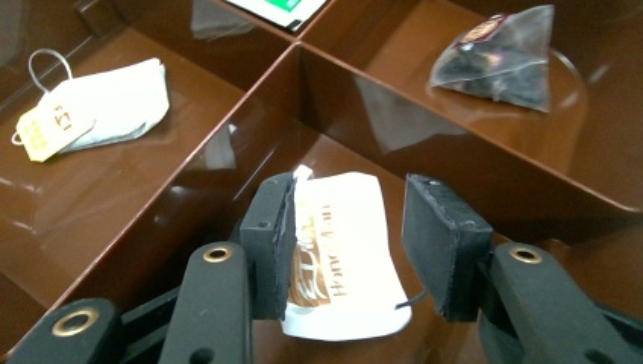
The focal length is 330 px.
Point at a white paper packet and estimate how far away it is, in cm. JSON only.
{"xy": [346, 291], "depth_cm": 12.0}
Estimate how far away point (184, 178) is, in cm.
9.9
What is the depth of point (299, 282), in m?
0.120
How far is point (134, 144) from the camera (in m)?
0.151
